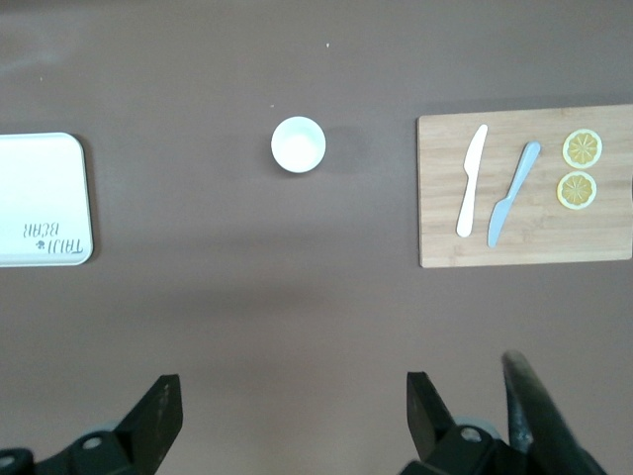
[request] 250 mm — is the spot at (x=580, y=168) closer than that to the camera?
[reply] No
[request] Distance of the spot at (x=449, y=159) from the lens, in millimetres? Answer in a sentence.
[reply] Relative to the camera, the spot at (x=449, y=159) sits at a depth of 593 mm.
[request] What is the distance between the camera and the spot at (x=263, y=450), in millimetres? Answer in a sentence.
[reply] The distance between the lens and the spot at (x=263, y=450) is 682 mm.
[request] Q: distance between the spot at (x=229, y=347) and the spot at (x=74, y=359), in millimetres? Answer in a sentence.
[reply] The Euclidean distance from the spot at (x=229, y=347) to the spot at (x=74, y=359) measures 286 mm.
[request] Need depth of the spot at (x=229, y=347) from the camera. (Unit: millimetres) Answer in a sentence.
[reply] The spot at (x=229, y=347) is at a depth of 662 mm.
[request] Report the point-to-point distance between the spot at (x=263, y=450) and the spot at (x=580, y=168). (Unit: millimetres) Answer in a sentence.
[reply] The Euclidean distance from the spot at (x=263, y=450) to the spot at (x=580, y=168) measures 708 mm.
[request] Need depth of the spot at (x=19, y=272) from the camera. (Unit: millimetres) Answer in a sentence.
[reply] The spot at (x=19, y=272) lies at roughly 666 mm from the camera.
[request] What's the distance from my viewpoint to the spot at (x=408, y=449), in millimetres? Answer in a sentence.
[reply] Measured from the camera, the spot at (x=408, y=449) is 668 mm away.
